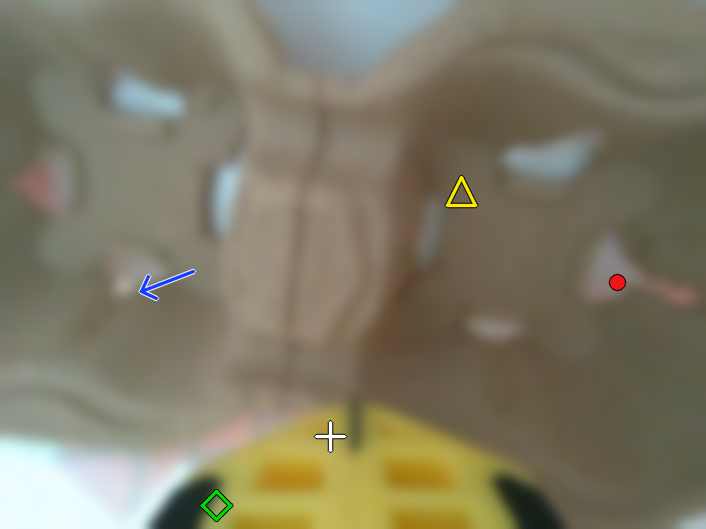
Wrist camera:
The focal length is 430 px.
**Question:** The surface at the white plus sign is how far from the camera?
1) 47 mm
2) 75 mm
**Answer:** 2

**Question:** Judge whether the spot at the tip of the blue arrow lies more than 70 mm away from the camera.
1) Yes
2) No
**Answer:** 1

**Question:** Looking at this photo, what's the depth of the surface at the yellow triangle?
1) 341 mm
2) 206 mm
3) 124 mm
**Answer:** 3

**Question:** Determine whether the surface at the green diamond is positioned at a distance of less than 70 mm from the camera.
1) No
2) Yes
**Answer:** 2

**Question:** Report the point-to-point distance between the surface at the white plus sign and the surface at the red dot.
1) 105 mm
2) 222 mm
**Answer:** 1

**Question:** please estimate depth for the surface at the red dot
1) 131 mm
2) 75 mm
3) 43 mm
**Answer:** 1

